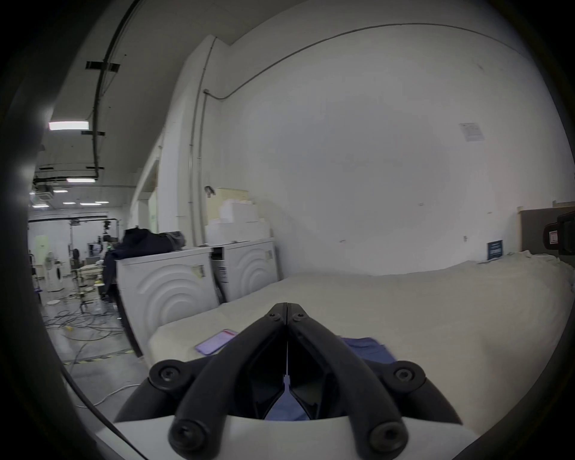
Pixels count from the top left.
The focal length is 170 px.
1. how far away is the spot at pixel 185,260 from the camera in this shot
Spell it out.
eighty-two centimetres
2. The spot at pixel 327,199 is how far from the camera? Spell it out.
one hundred thirty-six centimetres
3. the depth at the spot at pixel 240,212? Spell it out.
one hundred twenty-nine centimetres
